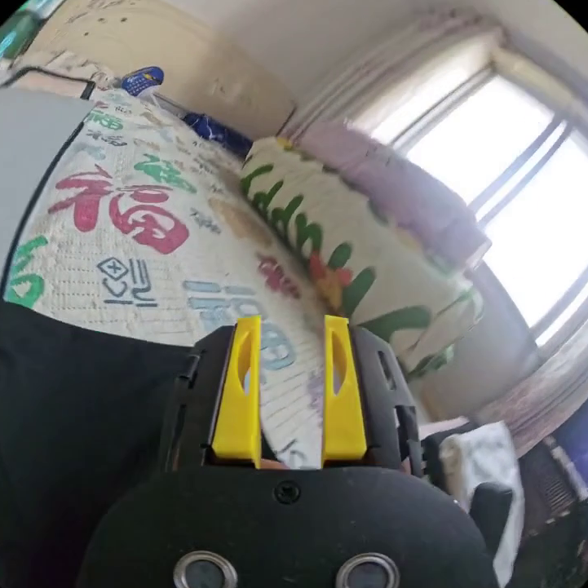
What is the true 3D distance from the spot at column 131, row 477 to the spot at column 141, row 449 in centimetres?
distance from the spot at column 131, row 477 to the spot at column 141, row 449 is roughly 2.7 centimetres
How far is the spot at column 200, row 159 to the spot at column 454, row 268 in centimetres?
The straight-line distance between the spot at column 200, row 159 and the spot at column 454, row 268 is 109.5 centimetres.
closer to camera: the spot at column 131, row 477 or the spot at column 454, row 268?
Comparing how far the spot at column 131, row 477 and the spot at column 454, row 268 are from the camera, the nearer is the spot at column 131, row 477.
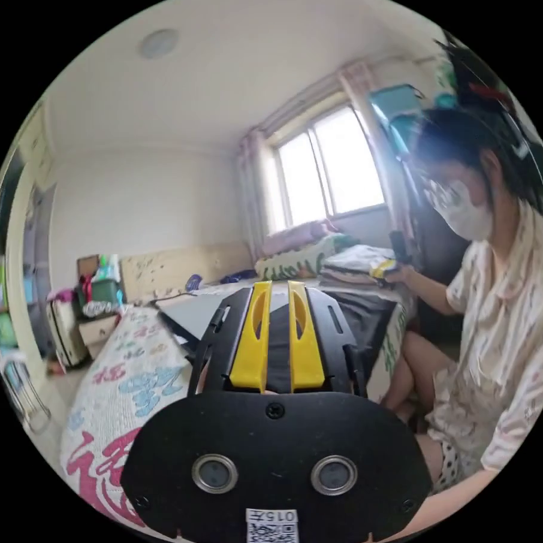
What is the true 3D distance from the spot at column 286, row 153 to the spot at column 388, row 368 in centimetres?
distance from the spot at column 286, row 153 to the spot at column 388, row 368 is roughly 372.2 centimetres
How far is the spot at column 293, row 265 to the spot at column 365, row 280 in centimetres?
The straight-line distance between the spot at column 293, row 265 and the spot at column 365, row 280 is 100.3 centimetres.
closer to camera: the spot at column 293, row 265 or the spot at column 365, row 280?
Comparing how far the spot at column 293, row 265 and the spot at column 365, row 280 are from the camera, the nearer is the spot at column 365, row 280.
